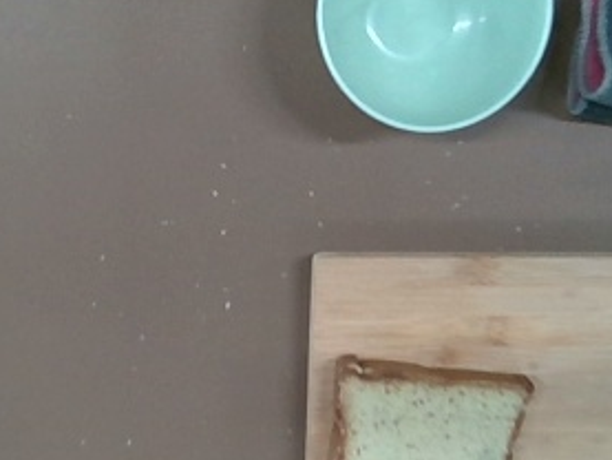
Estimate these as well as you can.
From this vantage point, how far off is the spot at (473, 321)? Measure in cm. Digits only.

52.0

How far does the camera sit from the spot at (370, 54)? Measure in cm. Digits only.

48.3

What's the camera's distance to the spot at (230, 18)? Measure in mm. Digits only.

487

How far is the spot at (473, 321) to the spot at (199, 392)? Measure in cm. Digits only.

17.1

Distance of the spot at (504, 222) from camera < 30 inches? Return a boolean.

True

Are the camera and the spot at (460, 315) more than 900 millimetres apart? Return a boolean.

False

